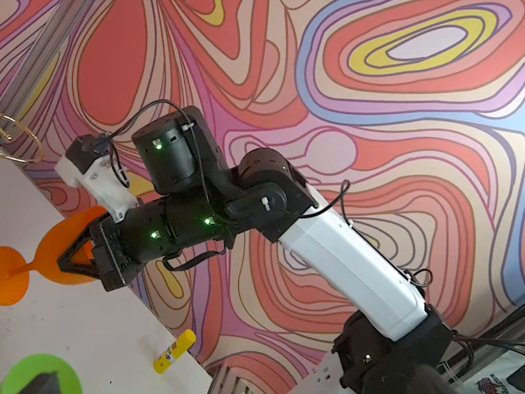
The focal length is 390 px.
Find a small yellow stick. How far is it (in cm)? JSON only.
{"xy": [186, 339], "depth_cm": 69.9}
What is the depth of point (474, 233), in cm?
71.2
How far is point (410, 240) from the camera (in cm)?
74.0
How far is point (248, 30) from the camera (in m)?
0.744
